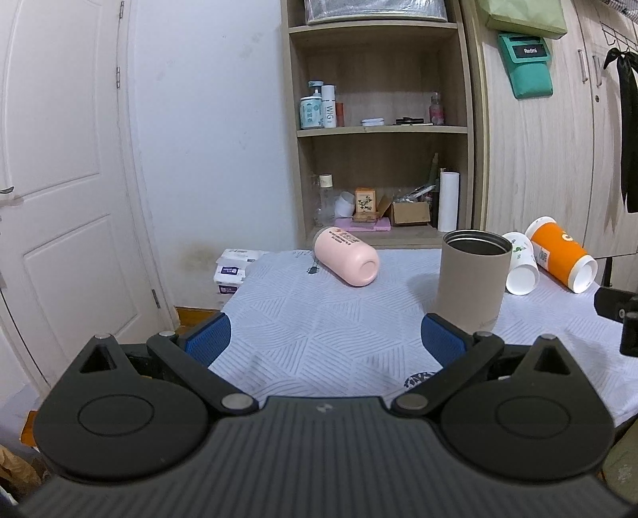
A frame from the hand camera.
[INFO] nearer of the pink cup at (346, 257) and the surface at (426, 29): the pink cup at (346, 257)
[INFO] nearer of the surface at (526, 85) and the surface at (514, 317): the surface at (514, 317)
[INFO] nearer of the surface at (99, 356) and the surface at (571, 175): the surface at (99, 356)
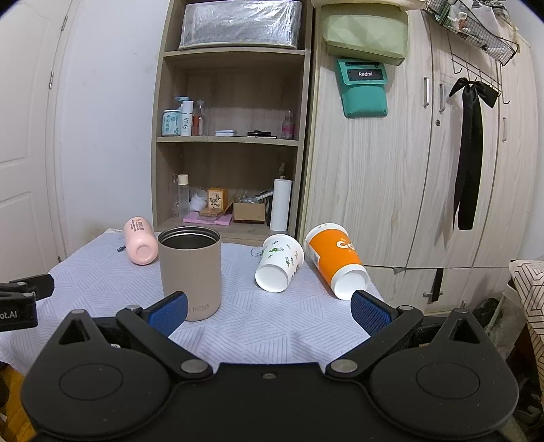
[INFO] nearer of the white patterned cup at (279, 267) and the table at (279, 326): the table
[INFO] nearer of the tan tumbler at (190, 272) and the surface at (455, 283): the tan tumbler at (190, 272)
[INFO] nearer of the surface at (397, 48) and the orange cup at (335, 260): the orange cup at (335, 260)
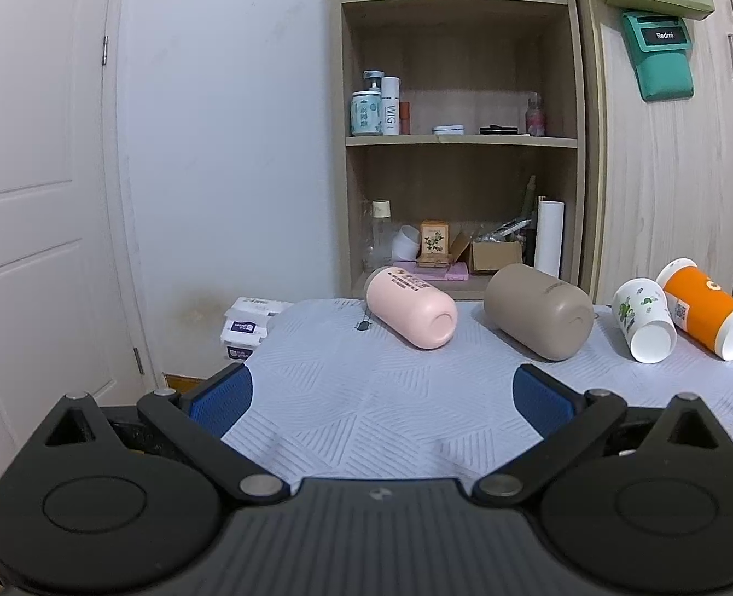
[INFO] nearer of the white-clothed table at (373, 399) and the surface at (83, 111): the white-clothed table at (373, 399)
